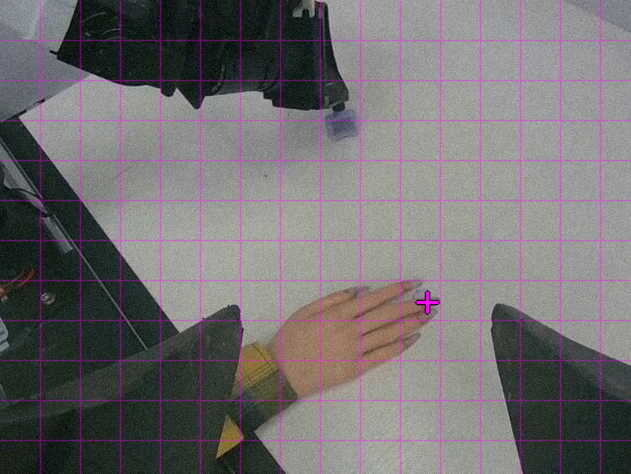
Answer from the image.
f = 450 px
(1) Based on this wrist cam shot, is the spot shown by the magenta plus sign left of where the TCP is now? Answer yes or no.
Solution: no
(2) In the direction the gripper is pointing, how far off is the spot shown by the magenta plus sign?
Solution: 0.178 metres
